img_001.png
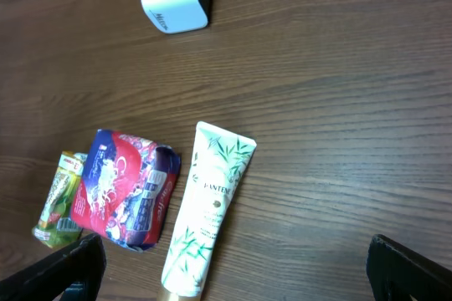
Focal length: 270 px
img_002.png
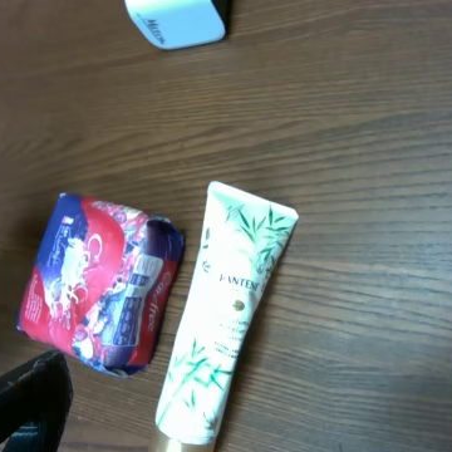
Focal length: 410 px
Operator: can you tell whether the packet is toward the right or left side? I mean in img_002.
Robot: left
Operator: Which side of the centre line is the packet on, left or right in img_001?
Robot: left
